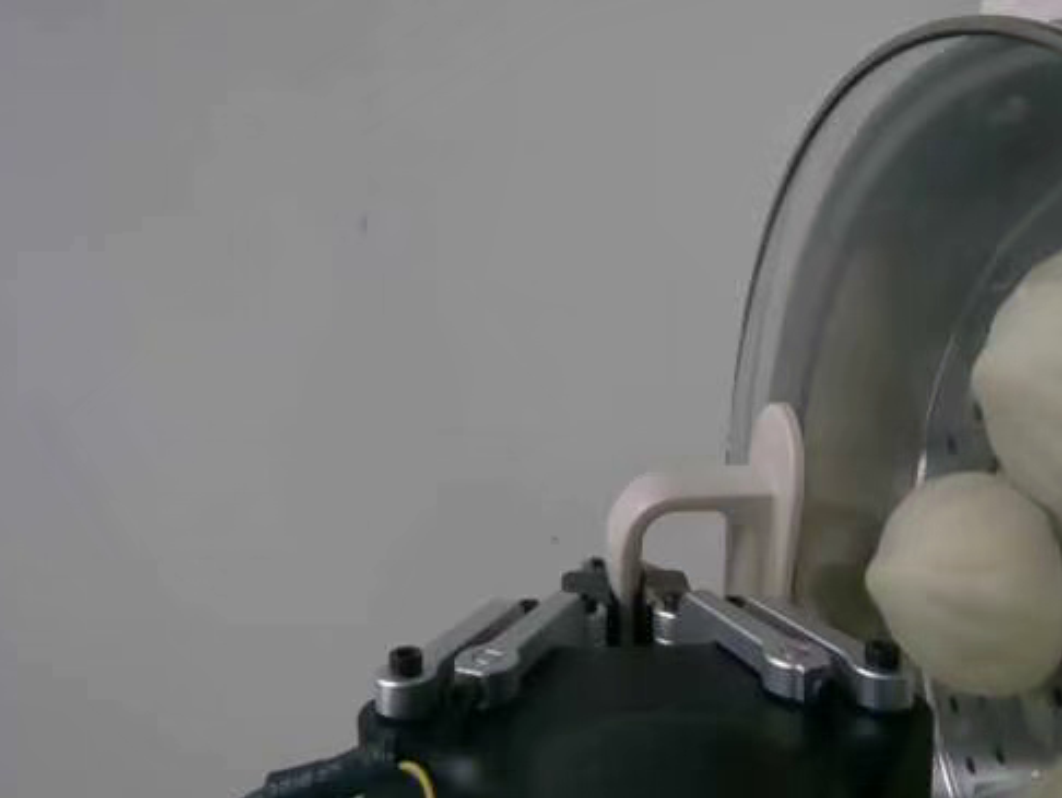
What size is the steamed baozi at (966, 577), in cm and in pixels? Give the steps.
Physical size ~ 7.3 cm
Opposite edges: (930, 481), (1011, 693)
Size in the image = sqrt((1011 - 930)**2 + (693 - 481)**2) = 227 px
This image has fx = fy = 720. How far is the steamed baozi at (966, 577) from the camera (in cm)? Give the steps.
Depth = focal length * physical size / size in the image = 720 * 7.3 / 227 = 23.2 cm
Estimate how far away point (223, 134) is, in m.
0.494
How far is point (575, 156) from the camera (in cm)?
49.4
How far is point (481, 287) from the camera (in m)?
0.508
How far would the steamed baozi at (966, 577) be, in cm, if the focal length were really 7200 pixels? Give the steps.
Depth = focal length * physical size / size in the image = 7200 * 7.3 / 227 = 231.5 cm
